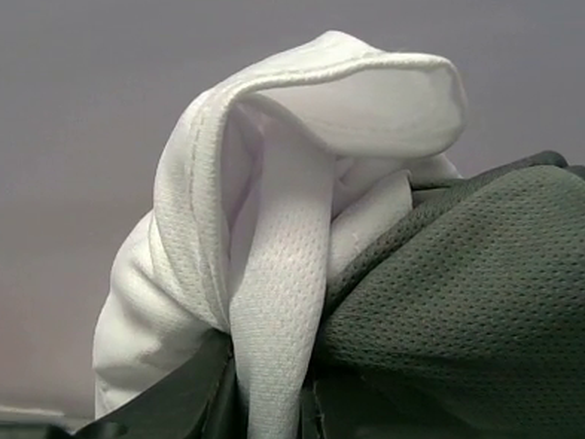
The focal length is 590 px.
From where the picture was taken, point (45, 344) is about 810 mm away.
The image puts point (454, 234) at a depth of 107 mm.
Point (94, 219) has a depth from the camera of 634 mm.
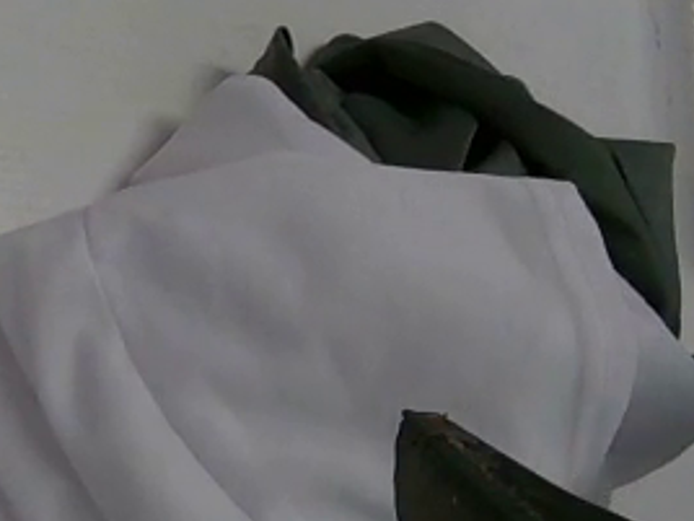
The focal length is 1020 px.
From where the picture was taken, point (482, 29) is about 500 mm away.
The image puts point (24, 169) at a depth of 318 mm.
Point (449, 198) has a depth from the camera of 290 mm.
